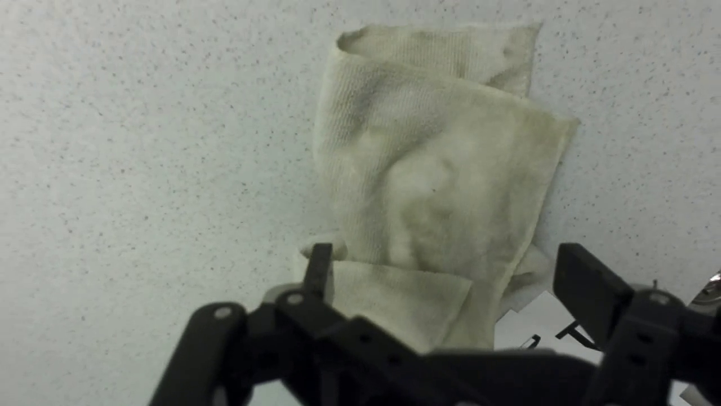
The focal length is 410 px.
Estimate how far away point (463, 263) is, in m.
0.263
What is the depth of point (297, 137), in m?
0.256
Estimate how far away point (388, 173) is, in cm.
24.7
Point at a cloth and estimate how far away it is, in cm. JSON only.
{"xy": [439, 148], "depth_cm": 24.7}
